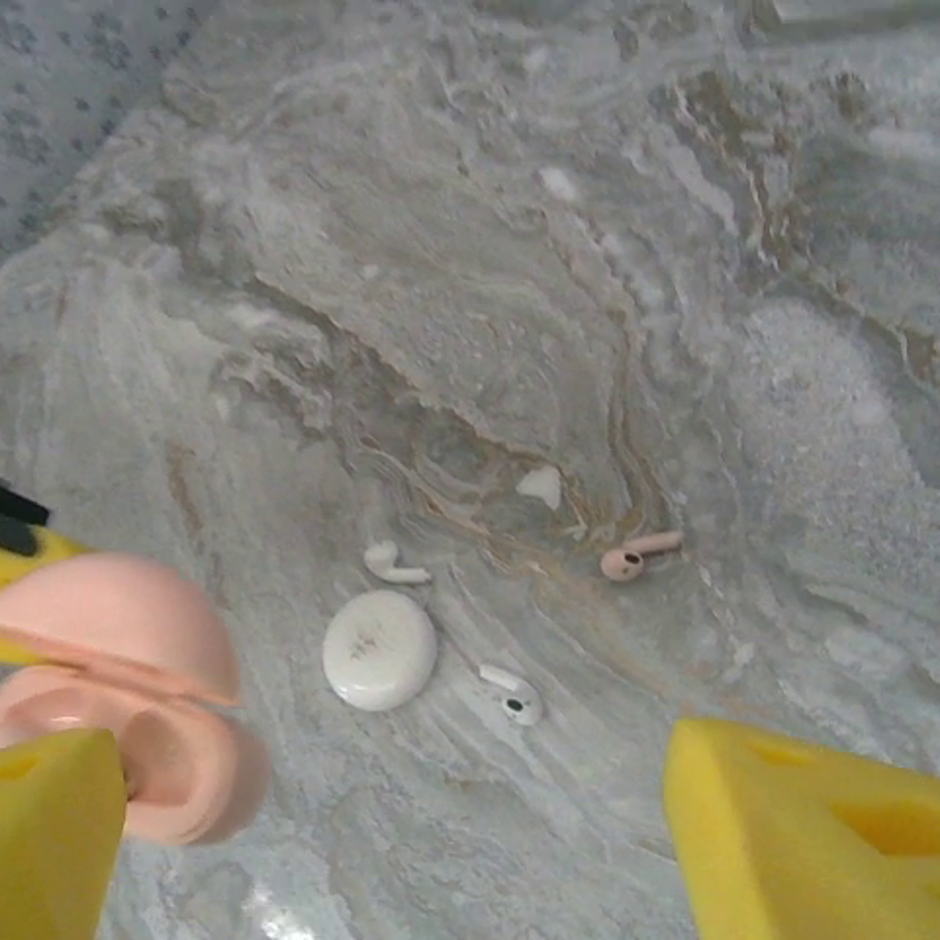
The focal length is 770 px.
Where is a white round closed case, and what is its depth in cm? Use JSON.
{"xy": [380, 651], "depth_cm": 31.0}
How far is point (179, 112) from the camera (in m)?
0.63
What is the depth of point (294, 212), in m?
0.50
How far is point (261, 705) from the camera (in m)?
0.35
